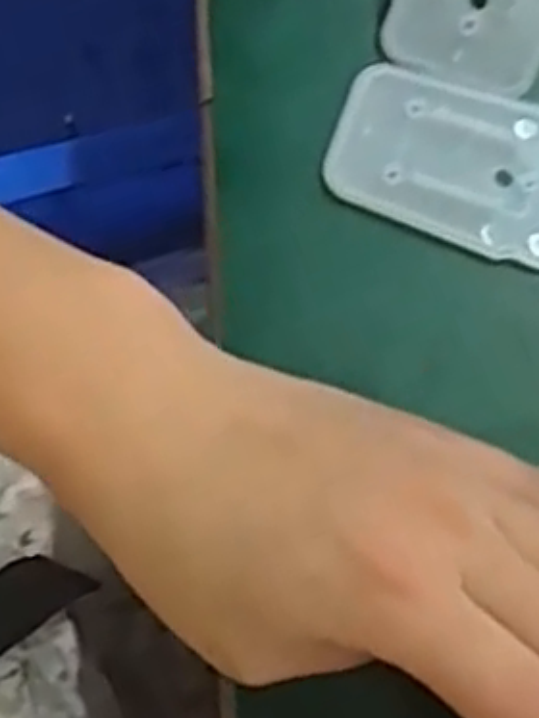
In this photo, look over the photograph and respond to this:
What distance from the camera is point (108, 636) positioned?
16.82 inches

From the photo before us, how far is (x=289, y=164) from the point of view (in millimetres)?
319

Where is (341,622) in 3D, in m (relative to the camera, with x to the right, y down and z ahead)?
(0.014, 0.053, 0.239)

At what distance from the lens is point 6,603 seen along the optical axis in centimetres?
36.3

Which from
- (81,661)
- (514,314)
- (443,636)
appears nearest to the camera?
(443,636)

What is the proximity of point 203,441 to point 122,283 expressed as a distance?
4.5cm

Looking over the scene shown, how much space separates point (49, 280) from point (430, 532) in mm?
100

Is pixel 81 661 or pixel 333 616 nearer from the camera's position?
pixel 333 616

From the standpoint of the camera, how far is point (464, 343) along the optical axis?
1.018ft

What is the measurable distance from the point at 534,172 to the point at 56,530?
0.717ft

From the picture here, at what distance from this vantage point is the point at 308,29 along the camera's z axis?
331mm

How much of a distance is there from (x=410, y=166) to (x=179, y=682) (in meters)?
0.233

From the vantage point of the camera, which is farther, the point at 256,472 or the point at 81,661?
the point at 81,661

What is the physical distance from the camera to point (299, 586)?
0.783 feet

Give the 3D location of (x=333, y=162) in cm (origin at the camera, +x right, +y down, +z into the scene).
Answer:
(1.8, -5.4, 31.8)

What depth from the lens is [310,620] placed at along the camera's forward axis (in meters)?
0.241

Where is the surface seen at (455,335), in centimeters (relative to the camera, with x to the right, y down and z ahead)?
(4.9, -0.6, 31.1)

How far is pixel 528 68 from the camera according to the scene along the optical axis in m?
0.320

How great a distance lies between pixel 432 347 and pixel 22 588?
157 mm

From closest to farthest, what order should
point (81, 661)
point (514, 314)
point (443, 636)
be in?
point (443, 636) < point (514, 314) < point (81, 661)

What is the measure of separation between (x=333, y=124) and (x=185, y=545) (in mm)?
133

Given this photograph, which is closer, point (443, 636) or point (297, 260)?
point (443, 636)

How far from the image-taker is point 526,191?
0.319 metres
